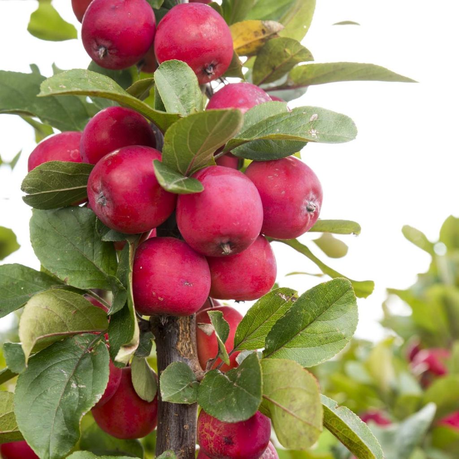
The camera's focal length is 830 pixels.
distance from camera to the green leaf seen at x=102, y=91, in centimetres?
approximately 37.8 centimetres
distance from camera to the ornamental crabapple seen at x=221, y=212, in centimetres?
approximately 40.1 centimetres
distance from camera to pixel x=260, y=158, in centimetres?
approximately 44.0 centimetres
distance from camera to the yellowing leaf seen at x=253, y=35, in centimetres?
approximately 52.0 centimetres
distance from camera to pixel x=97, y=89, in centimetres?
approximately 38.0 centimetres
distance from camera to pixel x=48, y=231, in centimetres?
approximately 45.0 centimetres
